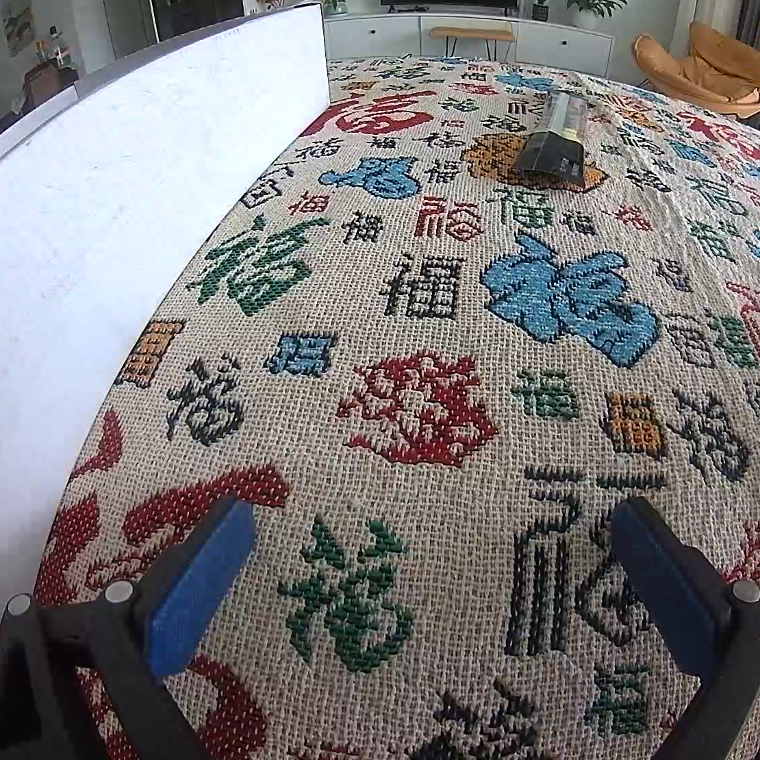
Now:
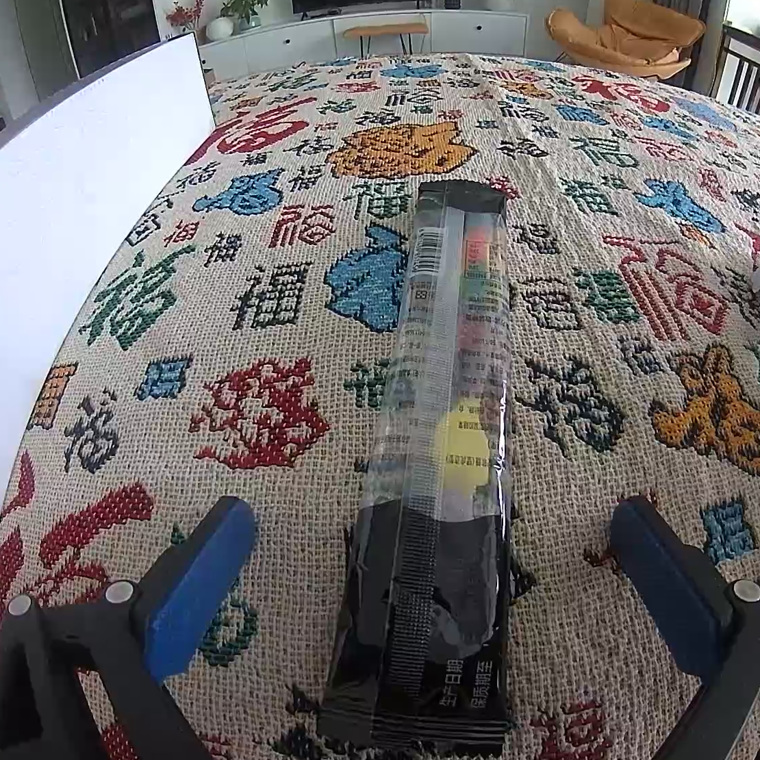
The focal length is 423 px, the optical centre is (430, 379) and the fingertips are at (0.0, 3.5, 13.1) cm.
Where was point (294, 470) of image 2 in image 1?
[462, 471]
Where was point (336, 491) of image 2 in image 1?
[506, 497]
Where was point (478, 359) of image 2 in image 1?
[633, 383]
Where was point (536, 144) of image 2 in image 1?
[659, 178]
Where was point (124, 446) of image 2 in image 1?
[252, 421]
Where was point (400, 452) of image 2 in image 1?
[568, 464]
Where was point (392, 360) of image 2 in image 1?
[557, 372]
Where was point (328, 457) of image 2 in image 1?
[498, 462]
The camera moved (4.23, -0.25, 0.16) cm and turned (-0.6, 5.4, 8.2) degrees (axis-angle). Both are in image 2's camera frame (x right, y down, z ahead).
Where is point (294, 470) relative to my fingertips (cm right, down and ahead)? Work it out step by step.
Same point in image 1: (462, 471)
Lens distortion: small
Without the rotation = (462, 471) rotated by (0.6, -5.4, -8.2) degrees = (435, 463)
Disparity in x = 435 - 294 = 141 px
Pixels from centre = 435 - 430 = 5 px
Depth = (focal length · move right - pixels from centre · move ahead) / disparity = (423 · 4.23 - 5 · 0.16) / 141 = (1789.29 - 0.8) / 141 = 1788.49 / 141 = 12.7 cm
Right of the camera ≈ -4.3 cm
Down from the camera ≈ 2.9 cm
Offset = (right, down, depth) - fingertips = (-4.3, 2.9, 12.7) - (0.0, 3.5, 13.1) = (-4.3, -0.6, -0.4) cm
Would closing now pinch that exact spot? maybe
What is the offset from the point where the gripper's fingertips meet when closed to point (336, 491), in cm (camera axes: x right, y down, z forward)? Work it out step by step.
Same point in image 1: (506, 497)
Lens distortion: small
Without the rotation = (506, 497) rotated by (0.6, -5.4, -8.2) degrees = (481, 482)
Disparity in x = 481 - 336 = 145 px
Pixels from centre = 481 - 430 = 51 px
Depth = (focal length · move right - pixels from centre · move ahead) / disparity = (423 · 4.23 - 51 · 0.16) / 145 = (1789.29 - 8.16) / 145 = 1781.13 / 145 = 12.3 cm
Right of the camera ≈ -2.9 cm
Down from the camera ≈ 3.4 cm
Offset = (right, down, depth) - fingertips = (-2.9, 3.4, 12.3) - (0.0, 3.5, 13.1) = (-2.9, -0.1, -0.8) cm
Would closing now pinch that exact spot? maybe
